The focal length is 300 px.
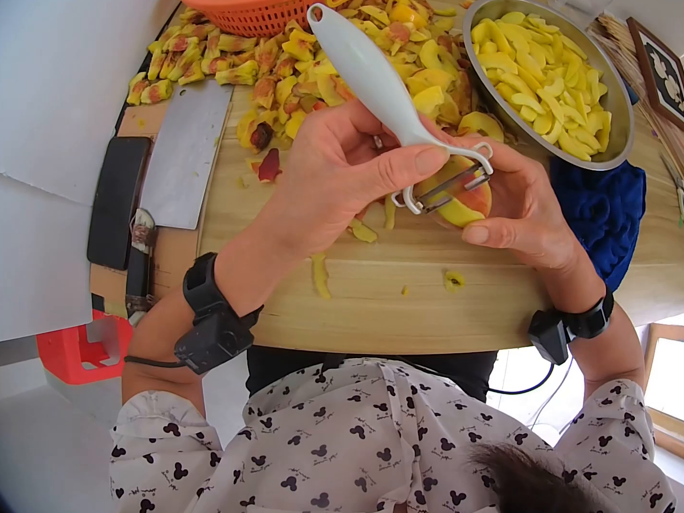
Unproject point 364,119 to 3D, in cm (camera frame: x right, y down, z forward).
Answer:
(1.2, -8.2, 16.4)

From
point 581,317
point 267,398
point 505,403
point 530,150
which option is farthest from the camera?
point 505,403

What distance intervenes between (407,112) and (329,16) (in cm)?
7.6

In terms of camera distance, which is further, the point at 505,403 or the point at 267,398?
the point at 505,403

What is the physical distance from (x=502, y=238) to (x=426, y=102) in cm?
14.3

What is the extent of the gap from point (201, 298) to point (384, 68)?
198 mm

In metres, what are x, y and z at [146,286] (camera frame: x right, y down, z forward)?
(-0.214, 0.036, 0.271)

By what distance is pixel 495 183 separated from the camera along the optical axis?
0.210 metres

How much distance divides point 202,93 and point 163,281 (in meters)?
0.226

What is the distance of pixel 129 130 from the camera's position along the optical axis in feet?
0.947

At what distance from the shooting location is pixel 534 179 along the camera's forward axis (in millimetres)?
178

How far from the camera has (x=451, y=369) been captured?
440 mm

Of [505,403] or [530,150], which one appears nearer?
[530,150]

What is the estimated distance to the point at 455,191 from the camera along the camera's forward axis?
16.9cm

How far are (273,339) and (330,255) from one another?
0.337ft

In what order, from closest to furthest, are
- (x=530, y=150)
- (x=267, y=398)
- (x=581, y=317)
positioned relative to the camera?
1. (x=581, y=317)
2. (x=530, y=150)
3. (x=267, y=398)

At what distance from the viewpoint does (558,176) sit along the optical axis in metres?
0.262

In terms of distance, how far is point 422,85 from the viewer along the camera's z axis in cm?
23.5

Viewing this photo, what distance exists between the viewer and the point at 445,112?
0.245 meters

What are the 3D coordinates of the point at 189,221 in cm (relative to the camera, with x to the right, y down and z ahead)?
(-16.0, -3.4, 27.8)

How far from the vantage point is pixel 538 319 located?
243mm

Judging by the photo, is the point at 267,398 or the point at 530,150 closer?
the point at 530,150

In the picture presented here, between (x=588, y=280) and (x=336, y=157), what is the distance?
24.2 centimetres
